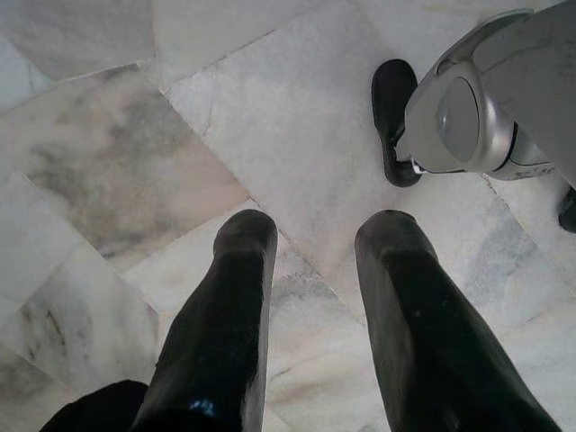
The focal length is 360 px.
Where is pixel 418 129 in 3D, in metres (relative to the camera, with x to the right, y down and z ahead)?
(0.111, -0.076, 0.305)

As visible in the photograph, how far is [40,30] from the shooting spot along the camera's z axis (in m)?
0.551

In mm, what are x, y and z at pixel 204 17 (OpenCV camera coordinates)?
(-122, -295, 525)

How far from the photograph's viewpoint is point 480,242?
59.8 centimetres

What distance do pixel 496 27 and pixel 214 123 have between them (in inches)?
17.11

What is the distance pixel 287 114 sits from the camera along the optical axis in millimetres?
556

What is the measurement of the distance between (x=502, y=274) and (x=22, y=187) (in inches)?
34.07

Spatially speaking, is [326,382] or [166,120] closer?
[166,120]

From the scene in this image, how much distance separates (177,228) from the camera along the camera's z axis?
0.619 metres

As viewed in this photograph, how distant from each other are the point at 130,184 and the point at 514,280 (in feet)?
2.232

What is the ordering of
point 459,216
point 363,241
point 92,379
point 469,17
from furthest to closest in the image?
point 92,379 → point 459,216 → point 469,17 → point 363,241

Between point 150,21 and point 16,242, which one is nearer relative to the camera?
point 150,21

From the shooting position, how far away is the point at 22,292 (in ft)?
2.353

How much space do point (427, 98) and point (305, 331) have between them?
0.483m

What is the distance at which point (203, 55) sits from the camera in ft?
1.772

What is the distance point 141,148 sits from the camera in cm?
58.9

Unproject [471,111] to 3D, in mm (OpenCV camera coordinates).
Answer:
(110, -64, 214)

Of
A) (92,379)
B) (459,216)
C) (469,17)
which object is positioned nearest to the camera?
(469,17)

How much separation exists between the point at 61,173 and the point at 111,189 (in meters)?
0.094

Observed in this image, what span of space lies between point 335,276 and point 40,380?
0.701 m

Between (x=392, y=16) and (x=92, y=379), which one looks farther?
(x=92, y=379)

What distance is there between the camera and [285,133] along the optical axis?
0.564 m

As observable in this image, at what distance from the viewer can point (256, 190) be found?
1.942 ft
